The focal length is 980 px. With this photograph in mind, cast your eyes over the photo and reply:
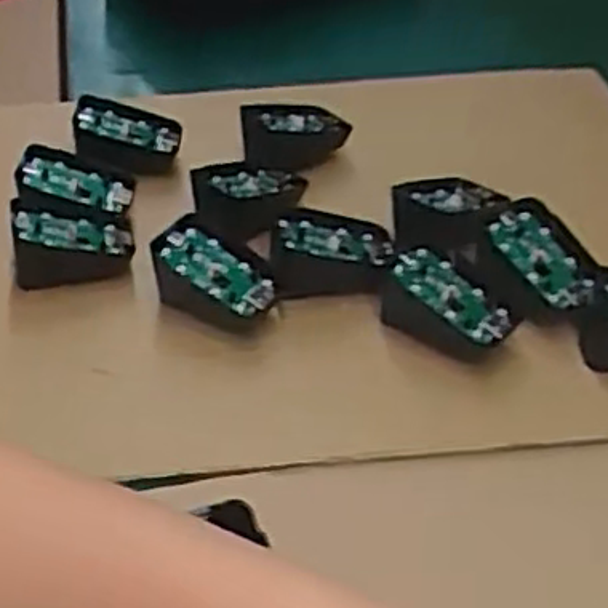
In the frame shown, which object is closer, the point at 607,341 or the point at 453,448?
the point at 453,448

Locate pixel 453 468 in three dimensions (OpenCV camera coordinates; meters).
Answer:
(0.069, 0.077, 0.466)

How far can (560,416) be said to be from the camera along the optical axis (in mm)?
490

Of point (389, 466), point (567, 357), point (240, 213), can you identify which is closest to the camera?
point (389, 466)

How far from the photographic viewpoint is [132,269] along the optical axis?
553 millimetres

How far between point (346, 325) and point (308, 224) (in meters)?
0.06

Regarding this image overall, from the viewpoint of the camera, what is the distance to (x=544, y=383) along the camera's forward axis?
50.4 cm

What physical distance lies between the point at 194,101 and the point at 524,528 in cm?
42.4

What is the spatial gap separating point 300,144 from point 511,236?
159mm

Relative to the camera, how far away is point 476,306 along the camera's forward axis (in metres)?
0.52

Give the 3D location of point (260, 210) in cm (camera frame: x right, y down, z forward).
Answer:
(-2.6, -5.3, 57.4)

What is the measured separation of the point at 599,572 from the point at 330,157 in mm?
325

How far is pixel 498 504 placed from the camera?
0.46 m

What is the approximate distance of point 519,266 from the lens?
542mm

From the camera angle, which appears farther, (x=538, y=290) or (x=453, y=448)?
(x=538, y=290)

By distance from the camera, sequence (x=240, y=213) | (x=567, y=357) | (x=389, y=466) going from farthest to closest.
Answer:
1. (x=240, y=213)
2. (x=567, y=357)
3. (x=389, y=466)

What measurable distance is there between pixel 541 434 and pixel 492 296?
8.4 centimetres

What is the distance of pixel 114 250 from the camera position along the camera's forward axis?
549 mm

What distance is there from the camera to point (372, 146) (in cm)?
69.1

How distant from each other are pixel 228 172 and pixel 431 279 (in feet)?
0.51

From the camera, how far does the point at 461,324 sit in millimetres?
506

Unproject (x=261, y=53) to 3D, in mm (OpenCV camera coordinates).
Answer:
(-47, -261, 1062)
